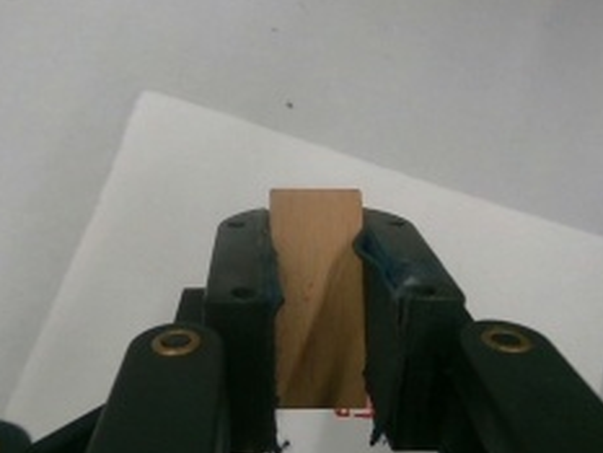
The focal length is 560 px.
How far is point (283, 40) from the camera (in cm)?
17.3
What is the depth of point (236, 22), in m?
0.17
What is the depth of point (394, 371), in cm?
8.6
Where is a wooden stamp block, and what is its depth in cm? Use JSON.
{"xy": [319, 296], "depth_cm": 10.2}
